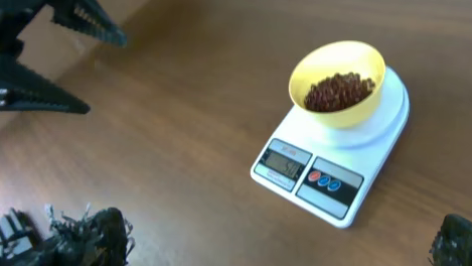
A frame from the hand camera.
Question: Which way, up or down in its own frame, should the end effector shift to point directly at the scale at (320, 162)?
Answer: down

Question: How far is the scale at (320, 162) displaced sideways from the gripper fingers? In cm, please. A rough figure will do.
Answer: 4 cm to the right

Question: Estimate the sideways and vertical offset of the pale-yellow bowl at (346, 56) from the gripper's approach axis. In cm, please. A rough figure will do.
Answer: 8 cm to the right / 5 cm down

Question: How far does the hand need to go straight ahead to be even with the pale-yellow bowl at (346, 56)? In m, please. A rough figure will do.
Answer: 0.35 m

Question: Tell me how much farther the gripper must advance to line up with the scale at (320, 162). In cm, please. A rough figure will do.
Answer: 27 cm

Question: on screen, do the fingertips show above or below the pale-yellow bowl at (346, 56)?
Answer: below

